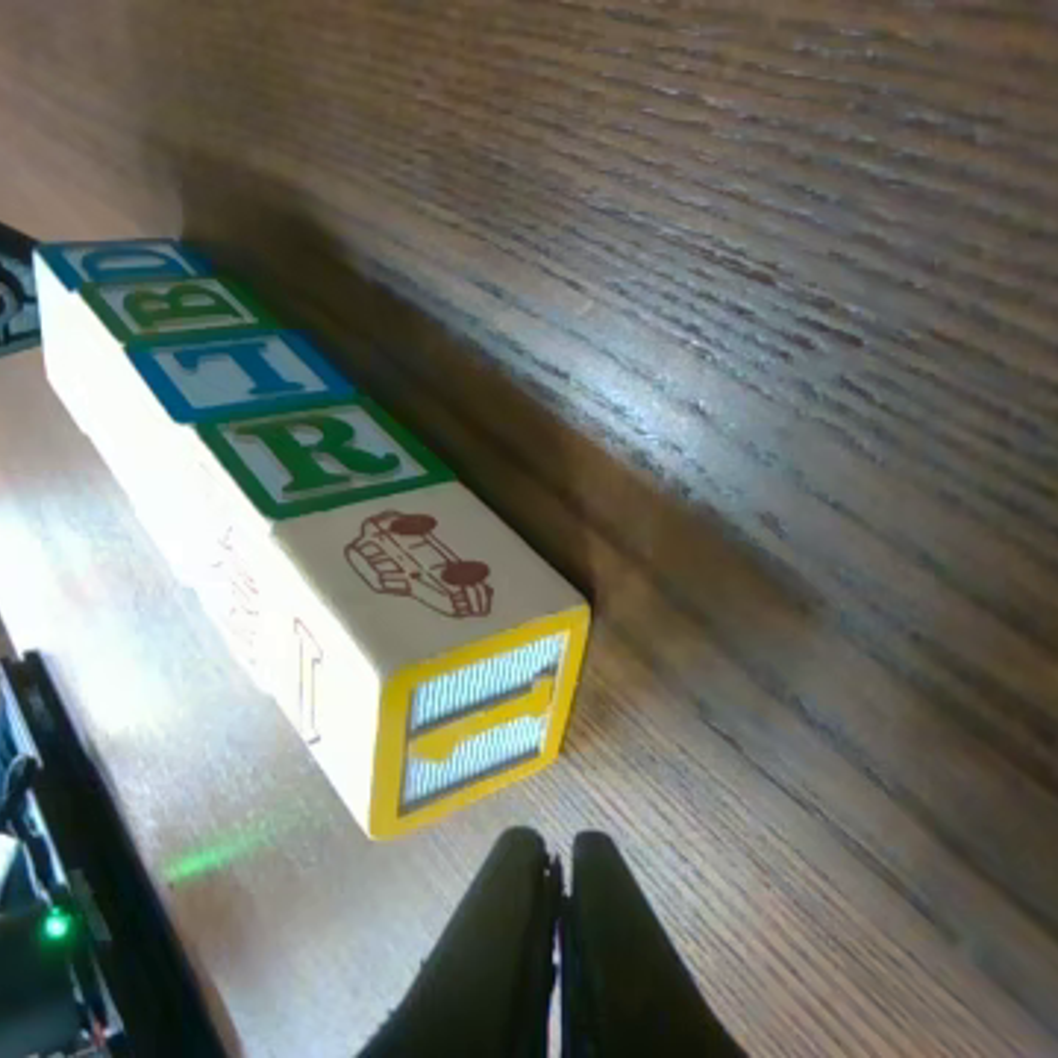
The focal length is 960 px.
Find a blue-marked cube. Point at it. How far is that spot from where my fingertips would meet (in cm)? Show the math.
Where the fingertips would meet: pixel (548, 876), depth ~ 9.5 cm
Blue-marked cube: pixel (254, 371), depth ~ 15.4 cm
Ahead = object depth - fingertip depth = 15.4 - 9.5 = 5.9 cm
Right of the fingertips ~ -4.8 cm
Down from the fingertips ~ -6.0 cm
Total distance = sqrt(ahead**2 + right**2 + down**2) = sqrt(5.9**2 + (-4.8)**2 + (-6.0)**2) = 9.7 cm
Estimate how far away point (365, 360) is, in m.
0.155
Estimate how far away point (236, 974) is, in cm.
32.1
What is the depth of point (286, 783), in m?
0.234
